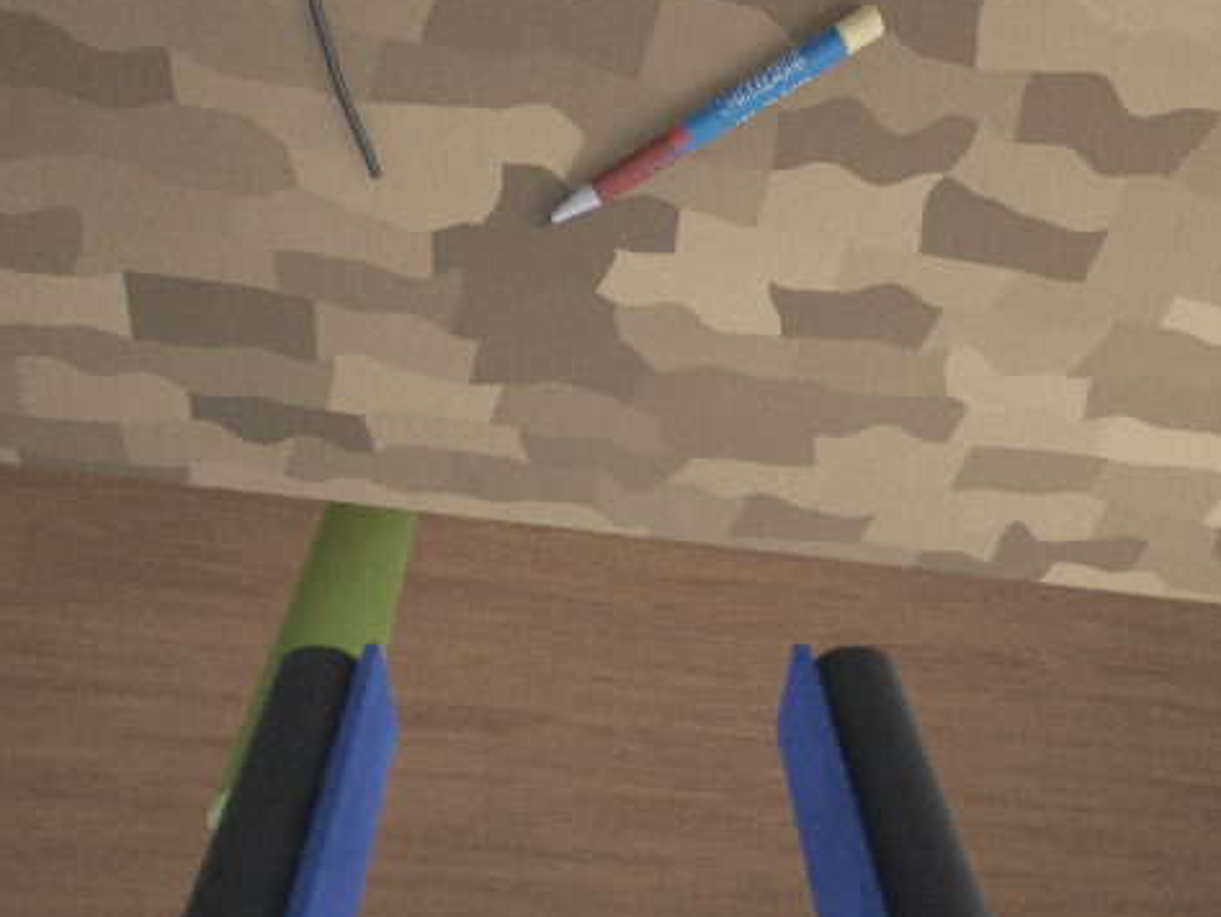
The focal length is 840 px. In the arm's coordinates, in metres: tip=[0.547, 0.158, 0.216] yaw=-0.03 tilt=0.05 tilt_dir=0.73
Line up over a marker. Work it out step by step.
Marker: at (725, 112)
Going straight down, the gripper lands at: (563, 155)
Error right in the image ≈ 0.062 m
Error up in the image ≈ 0.018 m
Image right, in the arm's axes = (cos(yaw), sin(yaw)) = (cos(-0.03), sin(-0.03)) = (1.000, -0.030)
Image up, in the arm's axes = (-sin(yaw), cos(yaw)) = (0.030, 1.000)
Move = error right * image right + error up * image up = 0.062 * (1.000, -0.030) + 0.018 * (0.030, 1.000) = (0.063, 0.016) m
Target = tip + move = (0.547, 0.158) + (0.063, 0.016) = (0.610, 0.174) m
Distance to move = sqrt(0.063^2 + 0.016^2) = 0.065 m
Lined up before the move (within 0.02 m)? 0.065 >= 0.02, so no
